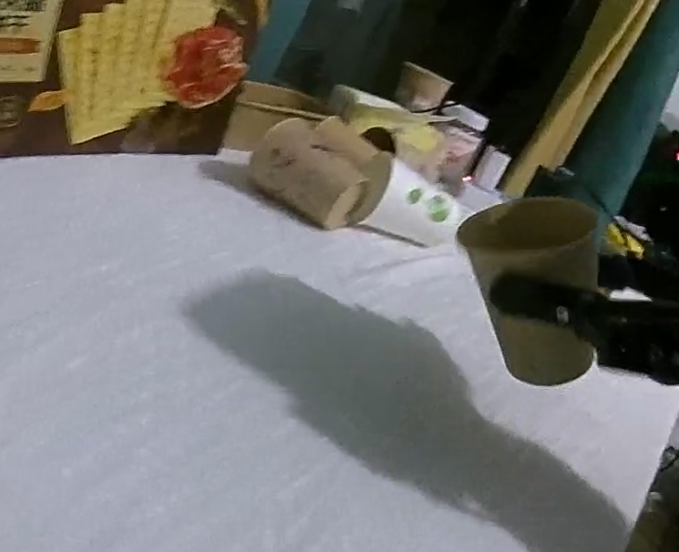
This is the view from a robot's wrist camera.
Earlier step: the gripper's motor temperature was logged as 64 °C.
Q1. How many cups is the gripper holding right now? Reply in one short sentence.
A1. The gripper is holding one cup.

Q2. am i right that point (466, 23) is further from camera than the white tablecloth at (19, 373)
(yes/no)
A2. Yes

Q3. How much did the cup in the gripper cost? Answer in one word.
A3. Unknown

Q4. In this picture, how far from the camera is point (6, 534), in metres? Roughly is fine. Number only.
A4. 0.14

Q5. closest to cam between point (295, 475) and point (505, 136)?
A5. point (295, 475)

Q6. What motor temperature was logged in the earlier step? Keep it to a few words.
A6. 64 °C

Q7. Please identify which of point (372, 77) and point (519, 25) is nearest the camera.
A7. point (519, 25)

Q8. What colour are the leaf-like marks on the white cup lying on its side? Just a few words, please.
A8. Green

